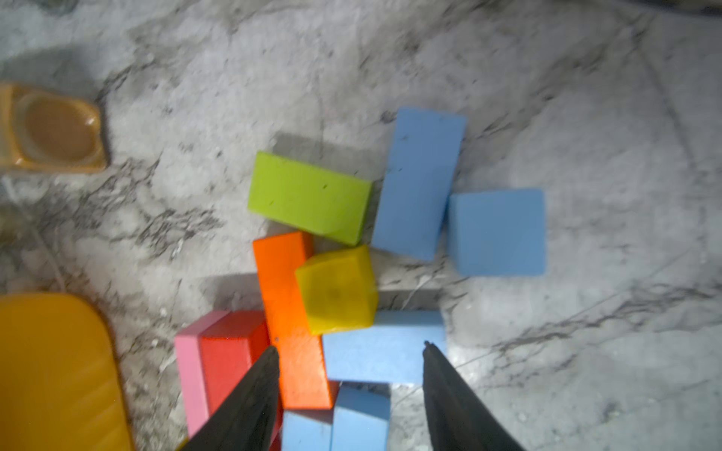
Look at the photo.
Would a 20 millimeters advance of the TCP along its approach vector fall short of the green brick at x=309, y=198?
yes
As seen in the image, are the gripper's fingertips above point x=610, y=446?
yes
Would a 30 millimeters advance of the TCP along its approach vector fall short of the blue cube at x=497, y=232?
no
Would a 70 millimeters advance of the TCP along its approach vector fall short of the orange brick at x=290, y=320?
no
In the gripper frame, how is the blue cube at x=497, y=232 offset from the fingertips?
right: 53 millimeters, then up: 42 millimeters, then forward: 20 millimeters
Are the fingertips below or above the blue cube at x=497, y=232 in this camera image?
below
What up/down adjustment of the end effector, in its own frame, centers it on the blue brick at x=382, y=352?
down: 21 millimeters
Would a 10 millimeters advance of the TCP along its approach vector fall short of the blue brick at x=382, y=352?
yes
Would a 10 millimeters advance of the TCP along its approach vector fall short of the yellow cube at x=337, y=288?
yes
